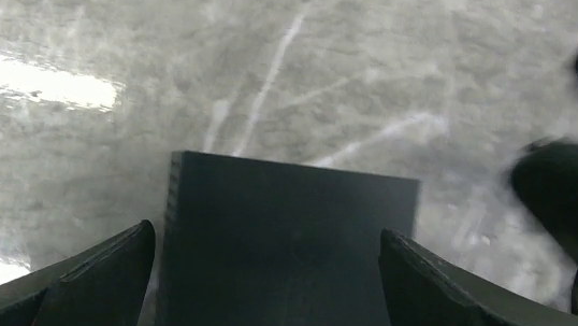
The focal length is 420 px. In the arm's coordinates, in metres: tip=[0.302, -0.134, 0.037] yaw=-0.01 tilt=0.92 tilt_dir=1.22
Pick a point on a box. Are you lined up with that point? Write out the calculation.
Box: at (284, 302)
Going straight down, the gripper lands at: (264, 236)
Gap right in the image ≈ 0.009 m
Gap up in the image ≈ -0.026 m
Image right, in the arm's axes = (cos(yaw), sin(yaw)) = (cos(-0.01), sin(-0.01)) = (1.000, -0.010)
Image up, in the arm's axes = (-sin(yaw), cos(yaw)) = (0.010, 1.000)
Move = gap right × image right + gap up × image up = 0.009 × (1.000, -0.010) + (-0.026) × (0.010, 1.000) = (0.009, -0.026) m
New position = tip + move = (0.302, -0.134) + (0.009, -0.026) = (0.311, -0.160) m
Length of the move = √(0.009² + (-0.026)²) = 0.028 m
Lined up (within 0.02 m)? 0.028 ≥ 0.02, so no
